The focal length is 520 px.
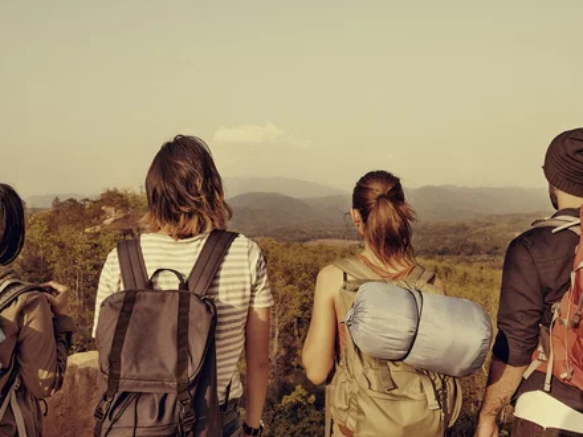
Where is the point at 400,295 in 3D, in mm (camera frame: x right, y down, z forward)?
(434, 309, 2079)

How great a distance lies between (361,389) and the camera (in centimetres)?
228

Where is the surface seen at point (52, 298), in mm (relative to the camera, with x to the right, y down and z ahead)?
(-1031, 346, 2207)

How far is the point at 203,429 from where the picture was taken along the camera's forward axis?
190cm

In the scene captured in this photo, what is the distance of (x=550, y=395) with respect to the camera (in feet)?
7.49

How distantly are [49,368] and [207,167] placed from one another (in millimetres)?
1079

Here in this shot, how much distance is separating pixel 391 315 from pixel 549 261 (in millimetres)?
806

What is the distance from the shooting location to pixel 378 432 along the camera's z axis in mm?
2222

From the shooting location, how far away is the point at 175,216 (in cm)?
218

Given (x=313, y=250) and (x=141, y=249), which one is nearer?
(x=141, y=249)

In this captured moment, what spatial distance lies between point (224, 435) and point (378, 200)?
126 centimetres

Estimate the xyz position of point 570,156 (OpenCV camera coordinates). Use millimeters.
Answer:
(1276, -281, 2427)

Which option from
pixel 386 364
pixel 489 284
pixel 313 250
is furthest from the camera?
pixel 489 284

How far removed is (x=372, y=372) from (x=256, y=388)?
0.54 meters

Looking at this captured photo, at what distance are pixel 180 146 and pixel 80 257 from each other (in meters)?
12.1

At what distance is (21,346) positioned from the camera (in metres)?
2.10

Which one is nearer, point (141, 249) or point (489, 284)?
point (141, 249)

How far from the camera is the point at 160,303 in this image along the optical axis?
1946 mm

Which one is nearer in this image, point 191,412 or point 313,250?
point 191,412

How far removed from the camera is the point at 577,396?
2222mm

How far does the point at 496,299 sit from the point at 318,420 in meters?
15.1

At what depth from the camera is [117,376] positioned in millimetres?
1876

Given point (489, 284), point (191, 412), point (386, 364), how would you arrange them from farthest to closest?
point (489, 284), point (386, 364), point (191, 412)
